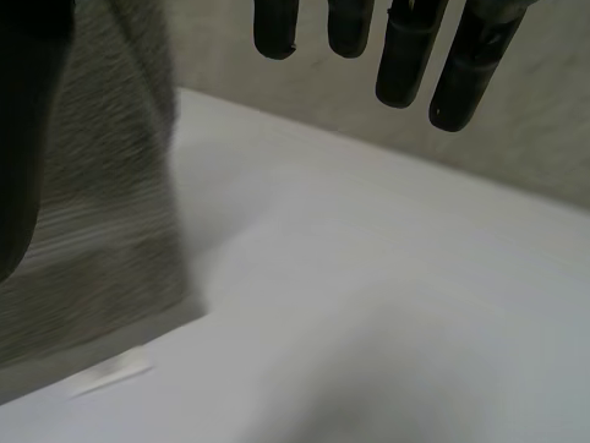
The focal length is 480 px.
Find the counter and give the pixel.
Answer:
(419, 364)

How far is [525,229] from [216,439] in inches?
16.70

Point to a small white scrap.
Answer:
(110, 371)

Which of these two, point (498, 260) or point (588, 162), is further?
point (588, 162)

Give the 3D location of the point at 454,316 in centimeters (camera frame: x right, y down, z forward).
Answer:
(11.9, 7.1, 37.2)

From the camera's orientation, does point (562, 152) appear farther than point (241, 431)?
Yes

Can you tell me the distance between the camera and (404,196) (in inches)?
22.72

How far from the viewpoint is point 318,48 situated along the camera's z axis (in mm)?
769

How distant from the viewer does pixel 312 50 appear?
30.54 inches

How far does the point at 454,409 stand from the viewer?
0.29 m

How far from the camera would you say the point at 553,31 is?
0.59 m

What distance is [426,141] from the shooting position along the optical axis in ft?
2.36

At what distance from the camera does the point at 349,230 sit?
1.557ft

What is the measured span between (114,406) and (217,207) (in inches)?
10.24

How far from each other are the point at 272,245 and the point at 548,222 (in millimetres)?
339

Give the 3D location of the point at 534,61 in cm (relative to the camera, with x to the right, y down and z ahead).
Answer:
(29.1, -19.5, 61.3)

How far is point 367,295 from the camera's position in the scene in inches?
14.81

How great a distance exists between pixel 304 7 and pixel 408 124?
0.25m

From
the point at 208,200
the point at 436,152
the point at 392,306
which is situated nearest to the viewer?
the point at 392,306

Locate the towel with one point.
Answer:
[126, 217]
